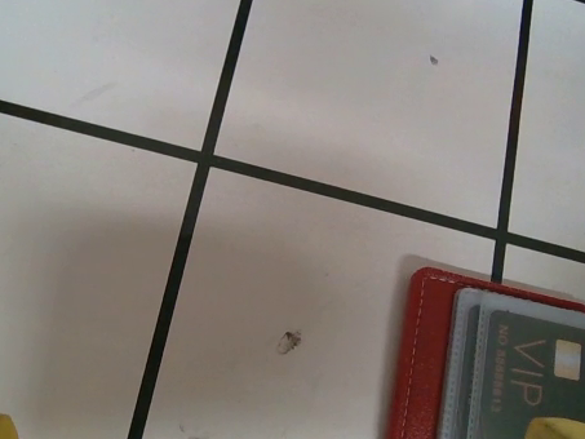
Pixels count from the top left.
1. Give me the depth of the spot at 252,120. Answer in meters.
0.165 meters
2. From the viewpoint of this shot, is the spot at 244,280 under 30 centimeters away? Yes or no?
yes
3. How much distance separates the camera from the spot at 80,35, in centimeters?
16.0 centimeters
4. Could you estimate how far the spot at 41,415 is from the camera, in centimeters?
13.1 centimeters
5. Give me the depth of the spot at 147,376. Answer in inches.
5.5 inches
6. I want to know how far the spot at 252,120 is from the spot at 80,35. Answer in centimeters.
6.0 centimeters
